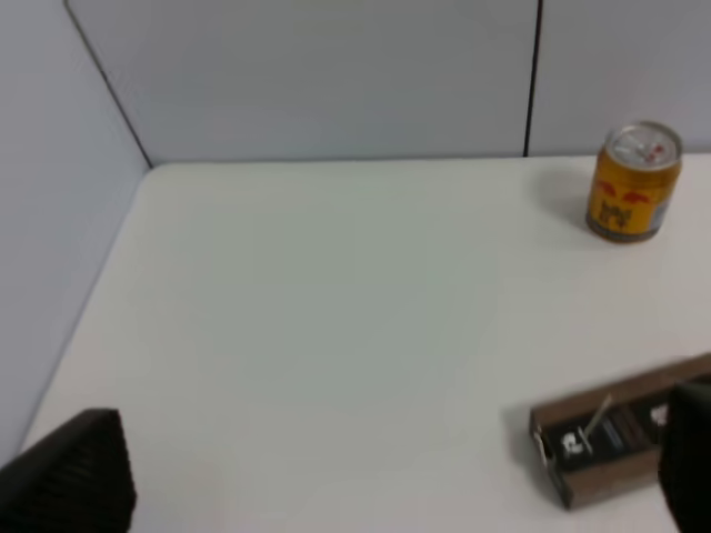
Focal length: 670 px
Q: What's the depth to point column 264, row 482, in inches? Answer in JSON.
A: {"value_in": 19.0}
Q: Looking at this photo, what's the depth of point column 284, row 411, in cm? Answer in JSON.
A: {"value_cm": 52.1}
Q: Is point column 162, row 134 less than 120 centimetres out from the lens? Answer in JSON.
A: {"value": true}
